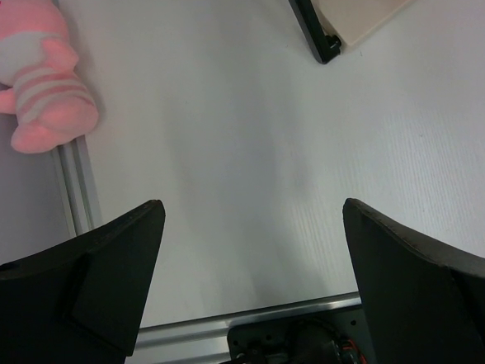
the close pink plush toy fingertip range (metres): 0.331
